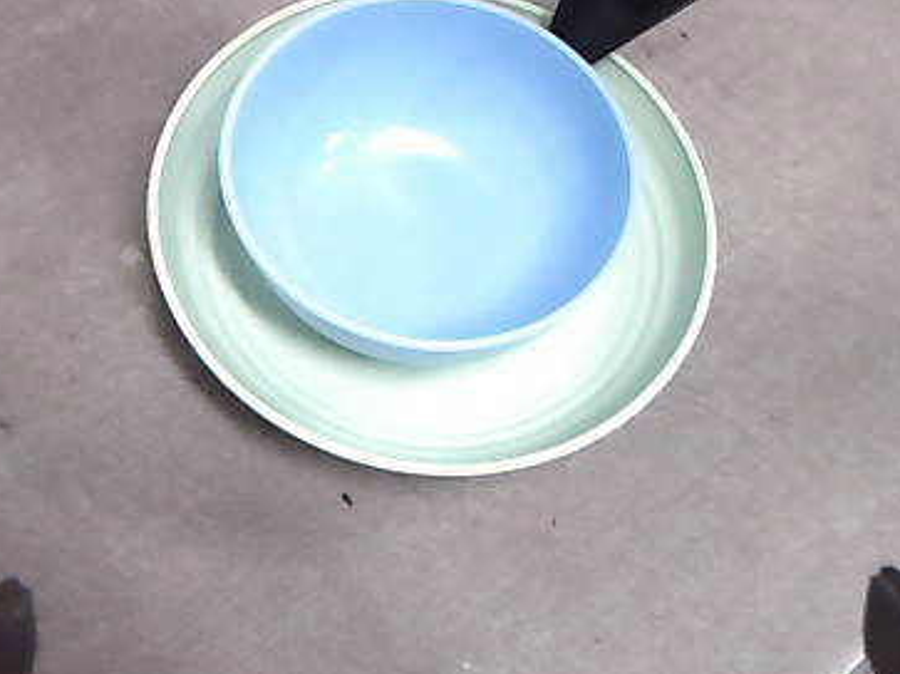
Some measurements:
fingertips → the plate @ (635, 323) ... 13 in
finger-to-bowl @ (425, 174) gap ... 14 in
